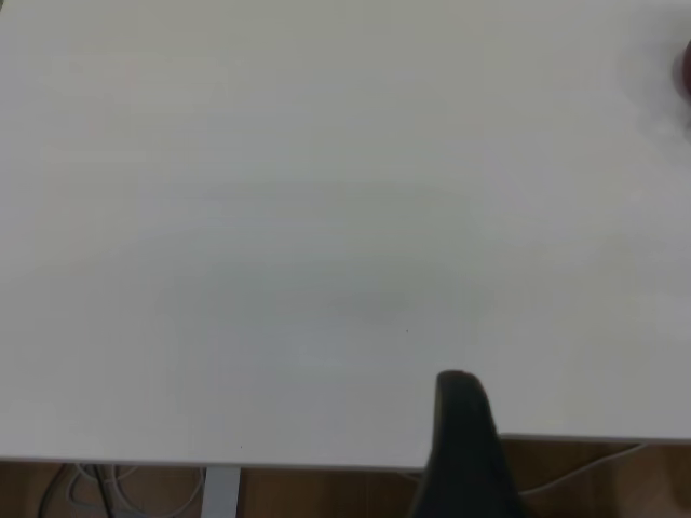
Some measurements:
### In three-dimensional space, how far apart are the point at x=28, y=169 and the point at x=108, y=336?
0.165 m

### How far away from the viewer does the point at x=297, y=54 sit?
0.593 m

### Could you check which is nearer to the camera, the point at x=108, y=336 or the point at x=366, y=107?
The point at x=108, y=336

